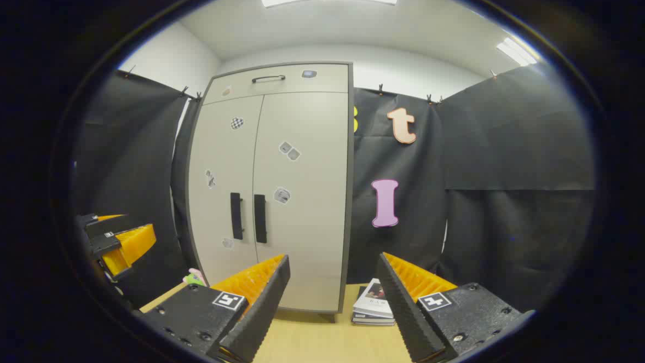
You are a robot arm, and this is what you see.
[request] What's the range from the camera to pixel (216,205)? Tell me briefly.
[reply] Roughly 45.6 cm.
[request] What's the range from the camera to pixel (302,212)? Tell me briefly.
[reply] Roughly 44.9 cm.
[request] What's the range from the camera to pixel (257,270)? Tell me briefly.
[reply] Roughly 11.5 cm.
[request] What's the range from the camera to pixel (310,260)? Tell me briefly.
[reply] Roughly 44.9 cm.
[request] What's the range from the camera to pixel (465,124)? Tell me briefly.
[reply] Roughly 74.8 cm.
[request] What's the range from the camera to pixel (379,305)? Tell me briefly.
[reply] Roughly 51.8 cm.
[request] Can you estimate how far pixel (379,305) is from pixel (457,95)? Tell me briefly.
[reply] Best guess: 141.2 cm.
